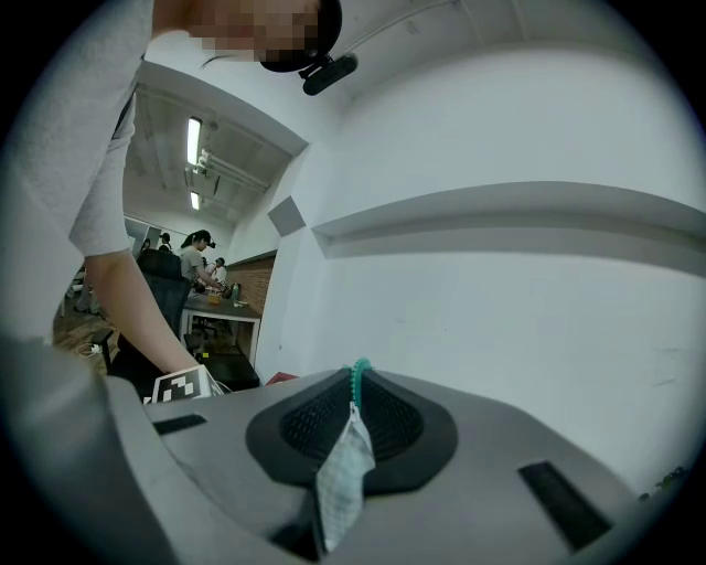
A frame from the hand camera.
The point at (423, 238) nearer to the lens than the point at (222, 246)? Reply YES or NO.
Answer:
YES
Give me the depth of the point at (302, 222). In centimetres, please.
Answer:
Approximately 97 cm.
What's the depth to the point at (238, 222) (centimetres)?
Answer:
Looks like 433 cm.
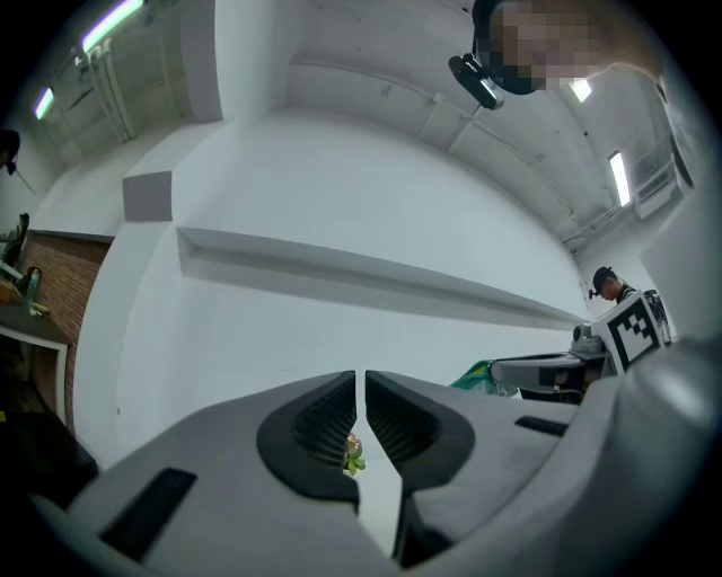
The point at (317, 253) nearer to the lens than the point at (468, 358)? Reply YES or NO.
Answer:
YES
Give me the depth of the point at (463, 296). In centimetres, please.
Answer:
Approximately 90 cm.
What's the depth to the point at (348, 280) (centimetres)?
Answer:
Looks like 75 cm.
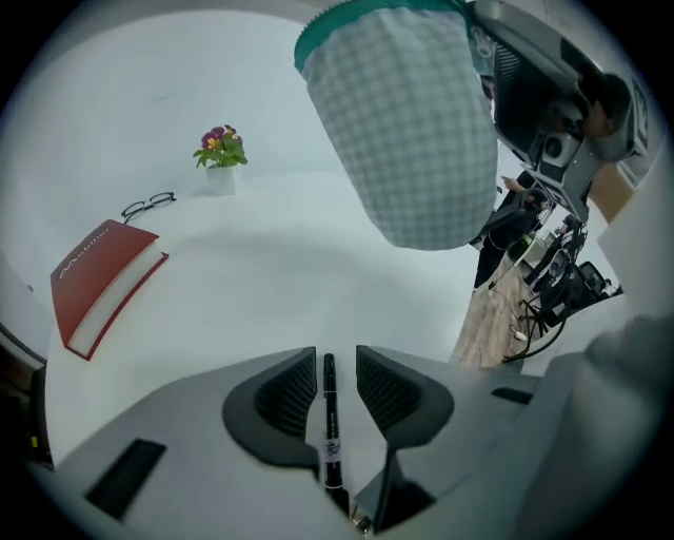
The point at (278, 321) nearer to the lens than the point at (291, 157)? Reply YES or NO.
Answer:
YES
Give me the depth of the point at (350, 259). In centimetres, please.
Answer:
Approximately 23 cm.
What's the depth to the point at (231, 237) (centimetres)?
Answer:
Looks like 22 cm.
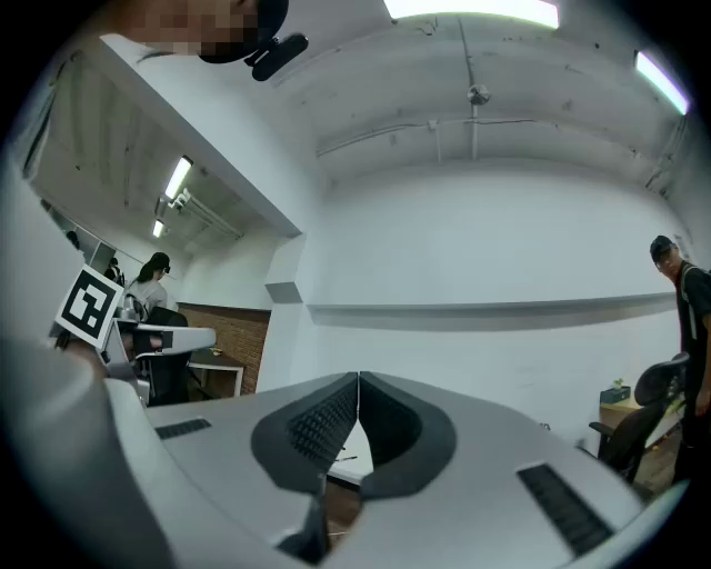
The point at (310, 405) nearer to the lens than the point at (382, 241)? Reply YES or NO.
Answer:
YES
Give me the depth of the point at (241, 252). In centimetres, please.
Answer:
Approximately 250 cm.
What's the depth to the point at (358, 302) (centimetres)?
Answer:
Looks like 125 cm.
